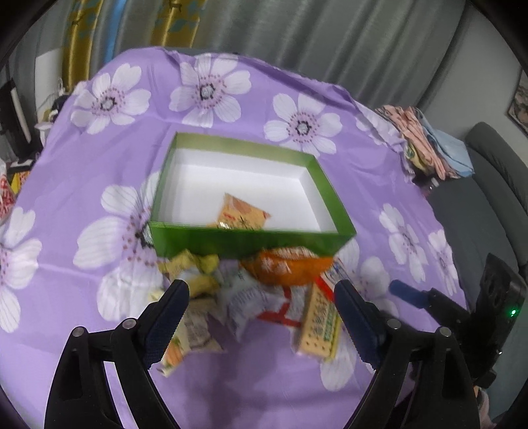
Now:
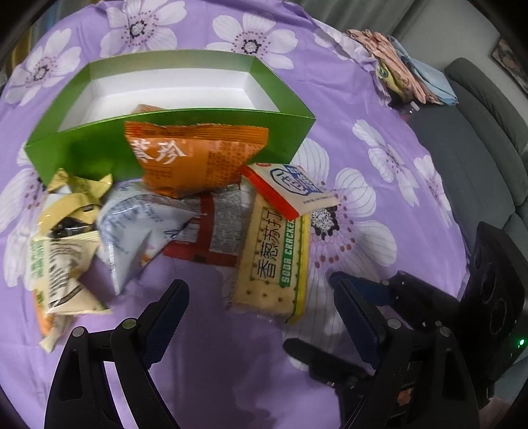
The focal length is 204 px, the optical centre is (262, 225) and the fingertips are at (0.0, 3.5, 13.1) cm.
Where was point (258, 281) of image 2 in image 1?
[312, 337]
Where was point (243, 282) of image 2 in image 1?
[305, 337]
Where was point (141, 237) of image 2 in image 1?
[252, 309]
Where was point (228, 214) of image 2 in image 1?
[297, 295]
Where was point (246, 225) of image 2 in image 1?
[307, 303]
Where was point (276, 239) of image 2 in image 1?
[324, 312]
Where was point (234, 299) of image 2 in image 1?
[299, 347]
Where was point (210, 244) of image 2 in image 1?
[286, 313]
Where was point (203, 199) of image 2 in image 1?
[283, 285]
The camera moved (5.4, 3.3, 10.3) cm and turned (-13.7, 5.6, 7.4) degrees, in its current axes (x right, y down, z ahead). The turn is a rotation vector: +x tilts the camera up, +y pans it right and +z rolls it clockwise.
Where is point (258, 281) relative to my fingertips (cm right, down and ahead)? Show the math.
Match in image 1: (312, 337)
Lens distortion: too large to triangulate
Depth by eye: about 13.3 cm
Right of the camera = (x - centre x) * depth / focal length = (258 - 262) * 13.3 / 204 = -0.3 cm
Down from the camera = (y - centre y) * depth / focal length = (281 - 225) * 13.3 / 204 = 3.7 cm
Offset = (right, down, depth) - fingertips = (-0.3, 3.7, 13.3) - (0.0, 3.5, 13.1) = (-0.3, 0.2, 0.2) cm
Between the fingers? yes
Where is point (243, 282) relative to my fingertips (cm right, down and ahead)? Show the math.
Match in image 1: (305, 337)
Lens distortion: too large to triangulate
Depth by eye: about 13.1 cm
Right of the camera = (x - centre x) * depth / focal length = (243 - 262) * 13.1 / 204 = -1.2 cm
Down from the camera = (y - centre y) * depth / focal length = (282 - 225) * 13.1 / 204 = 3.7 cm
Offset = (right, down, depth) - fingertips = (-1.2, 3.7, 13.1) - (0.0, 3.5, 13.1) = (-1.2, 0.2, 0.0) cm
Between the fingers? yes
